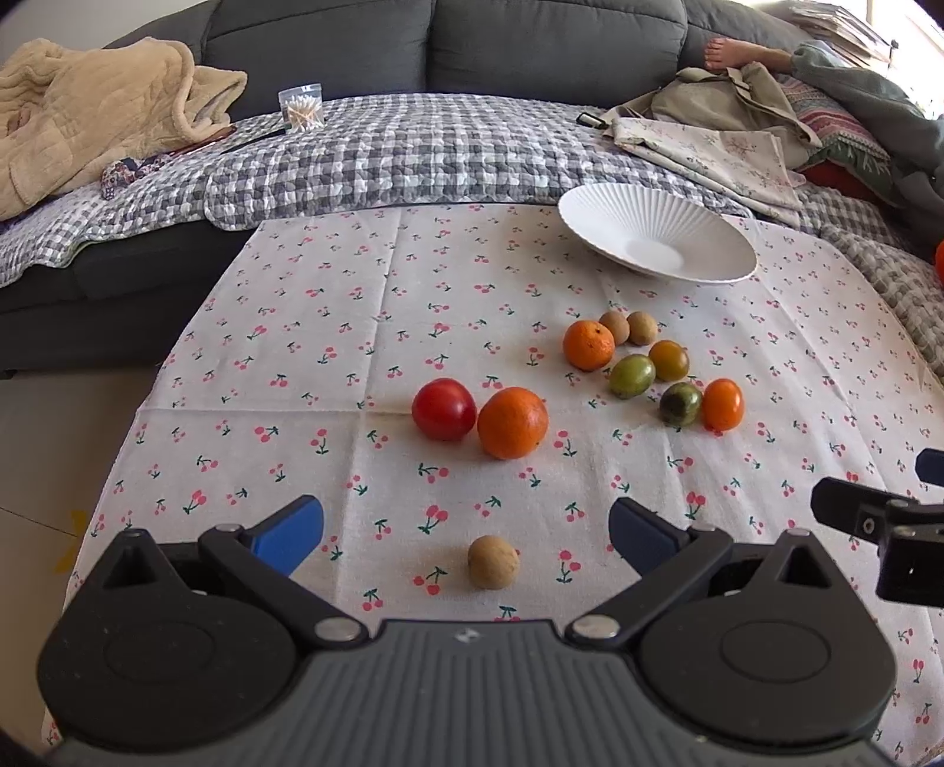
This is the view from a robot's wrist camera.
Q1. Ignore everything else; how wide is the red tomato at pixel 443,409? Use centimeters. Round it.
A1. 4 cm

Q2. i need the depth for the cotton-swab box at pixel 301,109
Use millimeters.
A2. Estimated at 569 mm.

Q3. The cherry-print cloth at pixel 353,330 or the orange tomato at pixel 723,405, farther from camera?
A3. I think the cherry-print cloth.

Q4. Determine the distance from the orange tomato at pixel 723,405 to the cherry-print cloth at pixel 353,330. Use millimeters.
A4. The distance is about 284 mm.

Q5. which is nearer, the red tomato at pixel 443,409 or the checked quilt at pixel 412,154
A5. The red tomato, it seems.

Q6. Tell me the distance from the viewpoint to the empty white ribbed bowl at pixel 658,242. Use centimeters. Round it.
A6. I'd estimate 44 cm.

